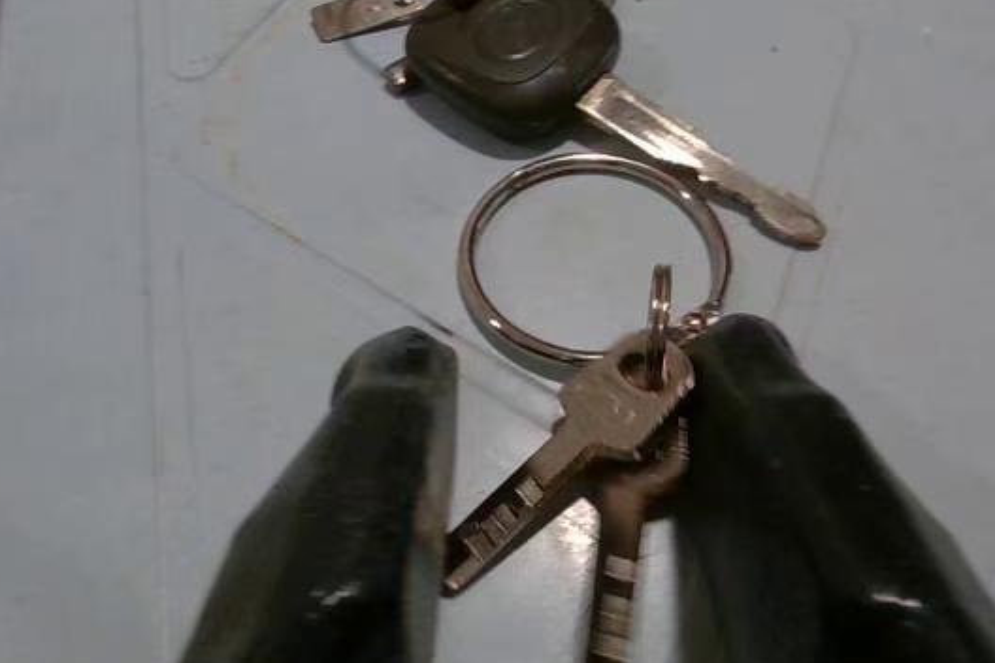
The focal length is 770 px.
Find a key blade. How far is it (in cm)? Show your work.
Pixel: (611, 104)
Edges: (591, 90), (821, 241)
Size in pixels = √((821 - 591)² + (241 - 90)²) = 275 px
True size ≈ 4.5 cm
Distance from the camera = focal length · true size / size in pixels = 770 · 4.5 / 275 = 12.6 cm
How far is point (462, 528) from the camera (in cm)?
8.6
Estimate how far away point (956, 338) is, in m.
0.114
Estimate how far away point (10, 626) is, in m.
0.092
